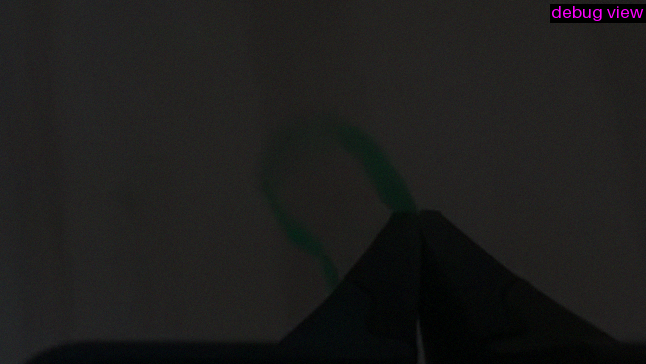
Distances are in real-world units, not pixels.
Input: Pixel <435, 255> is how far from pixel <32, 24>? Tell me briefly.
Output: Close to 24.1cm.
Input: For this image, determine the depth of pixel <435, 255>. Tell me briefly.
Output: About 8.1cm.
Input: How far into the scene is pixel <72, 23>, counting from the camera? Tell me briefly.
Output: Around 24.4cm.
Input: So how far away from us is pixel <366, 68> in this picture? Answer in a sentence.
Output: The depth is 21.7cm.
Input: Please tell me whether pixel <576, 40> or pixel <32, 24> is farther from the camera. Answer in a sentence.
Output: I think pixel <32, 24>.
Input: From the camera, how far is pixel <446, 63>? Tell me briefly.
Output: Depth: 21.1cm.
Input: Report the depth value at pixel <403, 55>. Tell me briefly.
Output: Depth: 21.5cm.
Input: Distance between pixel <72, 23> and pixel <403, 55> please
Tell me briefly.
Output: Best guess: 15.3cm.
